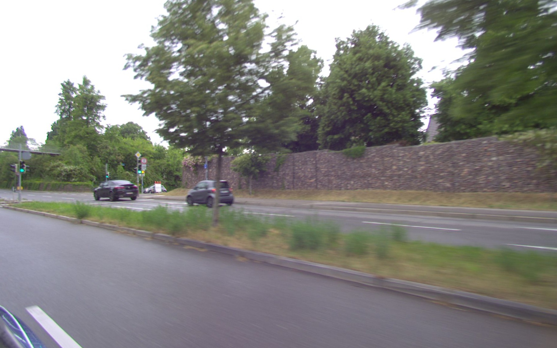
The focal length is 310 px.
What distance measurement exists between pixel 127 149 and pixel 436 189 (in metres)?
51.8

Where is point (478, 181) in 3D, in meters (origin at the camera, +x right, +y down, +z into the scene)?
(10.68, 0.41, 17.01)

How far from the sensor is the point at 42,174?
1959 inches

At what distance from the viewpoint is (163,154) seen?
68.0 m

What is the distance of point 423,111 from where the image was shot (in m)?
24.1

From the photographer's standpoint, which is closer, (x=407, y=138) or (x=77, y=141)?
(x=407, y=138)

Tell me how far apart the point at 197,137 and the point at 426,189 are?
620 inches

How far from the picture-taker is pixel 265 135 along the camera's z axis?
7.84m

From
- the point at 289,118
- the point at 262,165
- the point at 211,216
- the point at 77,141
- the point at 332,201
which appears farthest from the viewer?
the point at 77,141

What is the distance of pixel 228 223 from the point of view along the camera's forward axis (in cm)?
918

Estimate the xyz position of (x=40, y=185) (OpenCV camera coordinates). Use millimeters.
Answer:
(-36496, 1680, 46813)

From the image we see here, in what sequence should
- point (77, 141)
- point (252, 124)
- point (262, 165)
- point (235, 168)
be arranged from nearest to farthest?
1. point (252, 124)
2. point (262, 165)
3. point (235, 168)
4. point (77, 141)

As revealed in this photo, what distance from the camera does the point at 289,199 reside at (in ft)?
75.9

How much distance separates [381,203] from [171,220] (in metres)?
12.9

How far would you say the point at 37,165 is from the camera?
5572 cm

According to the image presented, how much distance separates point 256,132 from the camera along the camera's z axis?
761cm

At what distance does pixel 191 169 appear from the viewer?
32.0m

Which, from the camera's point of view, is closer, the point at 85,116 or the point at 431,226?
the point at 431,226

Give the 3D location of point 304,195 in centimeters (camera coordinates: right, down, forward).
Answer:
(187, 154, 2293)

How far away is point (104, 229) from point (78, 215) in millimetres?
5108

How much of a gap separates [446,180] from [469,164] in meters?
1.42

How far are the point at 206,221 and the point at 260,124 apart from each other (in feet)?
10.3

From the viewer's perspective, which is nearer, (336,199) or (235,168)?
(336,199)
